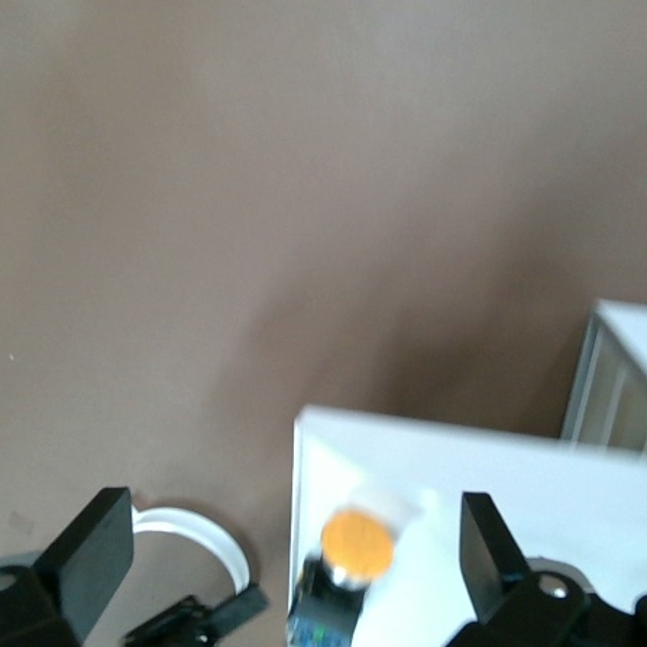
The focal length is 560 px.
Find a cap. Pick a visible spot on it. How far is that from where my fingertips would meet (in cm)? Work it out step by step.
Where the fingertips would meet: pixel (301, 505), depth ≈ 16.4 cm
Cap: pixel (361, 543), depth ≈ 29.0 cm
Ahead = object depth − fingertip depth = 29.0 − 16.4 = 12.6 cm
Right of the fingertips ≈ 2.3 cm
Down from the fingertips ≈ 6.6 cm
Total distance = √(ahead² + right² + down²) = √(12.6² + 2.3² + 6.6²) = 14.4 cm
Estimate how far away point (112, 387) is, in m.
0.562
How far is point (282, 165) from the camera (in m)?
0.460
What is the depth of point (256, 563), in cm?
60.7
